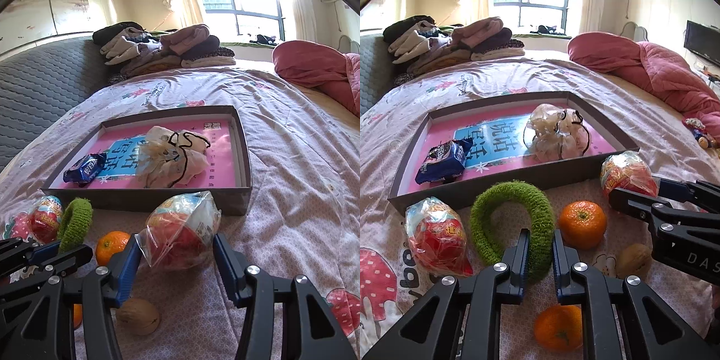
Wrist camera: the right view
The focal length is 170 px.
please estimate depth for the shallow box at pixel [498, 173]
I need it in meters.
0.151 m
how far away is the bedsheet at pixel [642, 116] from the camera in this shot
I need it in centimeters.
34.0 cm
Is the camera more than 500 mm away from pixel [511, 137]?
no
